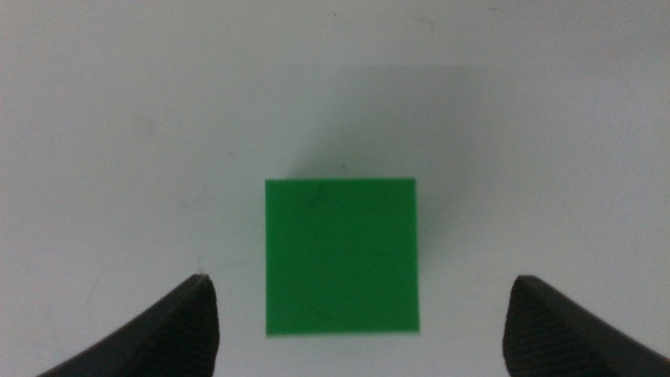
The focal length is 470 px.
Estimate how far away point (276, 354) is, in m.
0.201
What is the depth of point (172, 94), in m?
0.199
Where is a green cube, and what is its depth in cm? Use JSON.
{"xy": [340, 221], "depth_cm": 15.6}
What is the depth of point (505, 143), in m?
0.207
